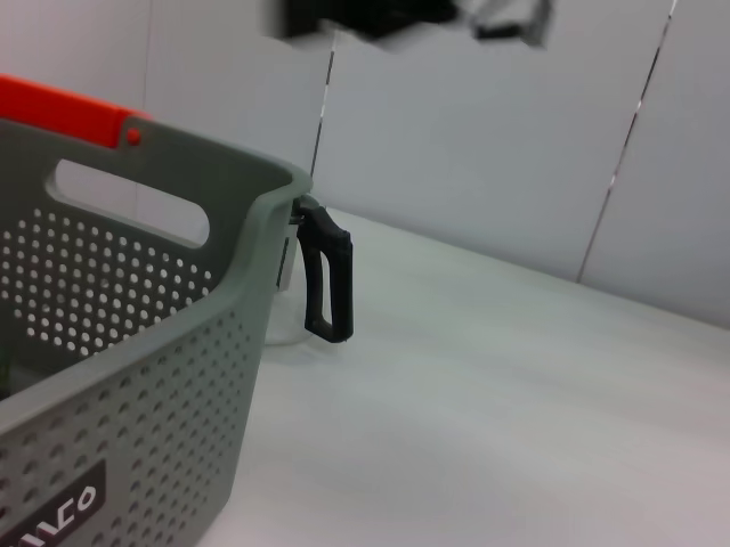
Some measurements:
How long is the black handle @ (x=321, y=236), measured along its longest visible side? I'd guess 108 millimetres.
